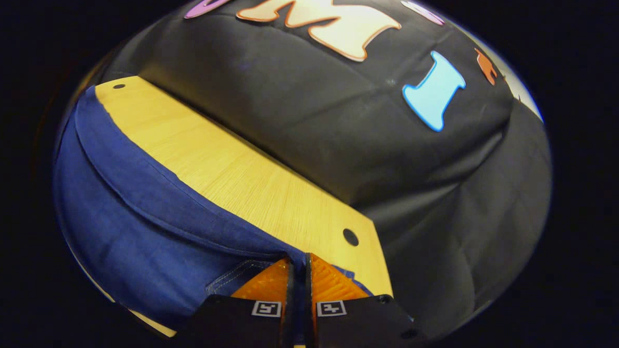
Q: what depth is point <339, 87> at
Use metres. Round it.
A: From the viewpoint of this photo, point <339, 87> is 0.30 m away.
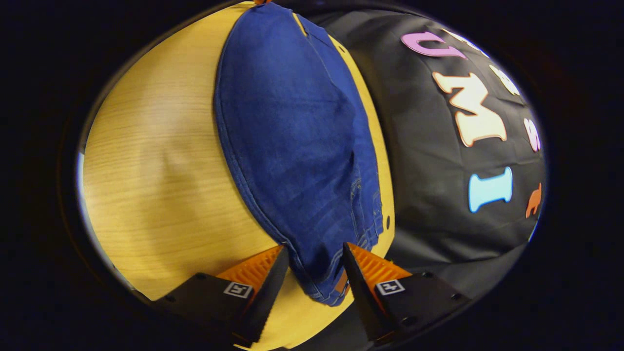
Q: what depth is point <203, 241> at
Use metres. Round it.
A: From the viewpoint of this photo, point <203, 241> is 0.08 m away.
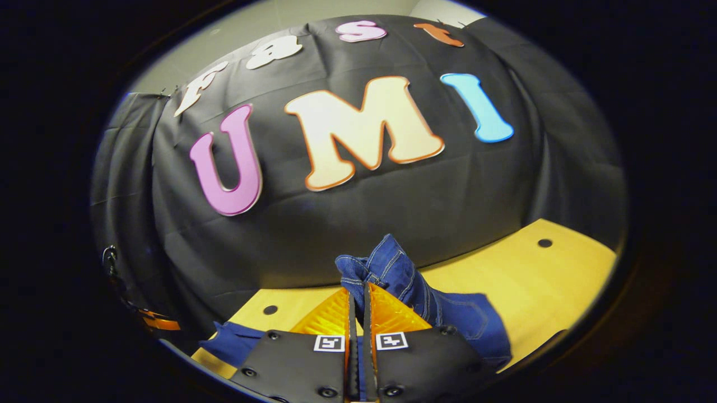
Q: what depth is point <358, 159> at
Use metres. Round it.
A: From the viewpoint of this photo, point <358, 159> is 0.34 m away.
